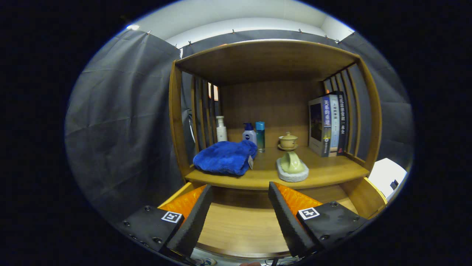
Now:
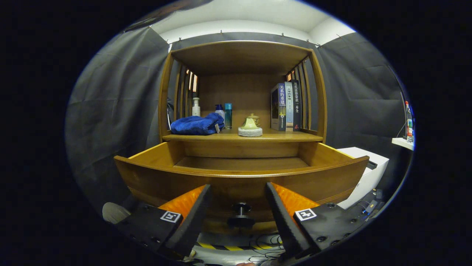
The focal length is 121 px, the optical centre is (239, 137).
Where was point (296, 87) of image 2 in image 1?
[342, 101]
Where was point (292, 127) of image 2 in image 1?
[336, 151]
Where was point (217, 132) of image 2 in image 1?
[250, 168]
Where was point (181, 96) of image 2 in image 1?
[201, 116]
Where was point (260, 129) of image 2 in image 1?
[307, 171]
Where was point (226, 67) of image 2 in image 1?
[252, 74]
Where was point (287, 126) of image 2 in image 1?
[330, 151]
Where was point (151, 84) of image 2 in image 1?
[166, 95]
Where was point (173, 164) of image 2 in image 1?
hidden
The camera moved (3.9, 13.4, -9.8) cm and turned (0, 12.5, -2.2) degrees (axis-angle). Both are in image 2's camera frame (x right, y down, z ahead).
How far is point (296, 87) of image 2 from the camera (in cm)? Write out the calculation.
Same point in image 1: (342, 101)
Lens distortion: too large to triangulate
Estimated depth: about 49.0 cm
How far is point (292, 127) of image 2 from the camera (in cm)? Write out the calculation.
Same point in image 1: (336, 151)
Lens distortion: too large to triangulate
Estimated depth: about 52.9 cm
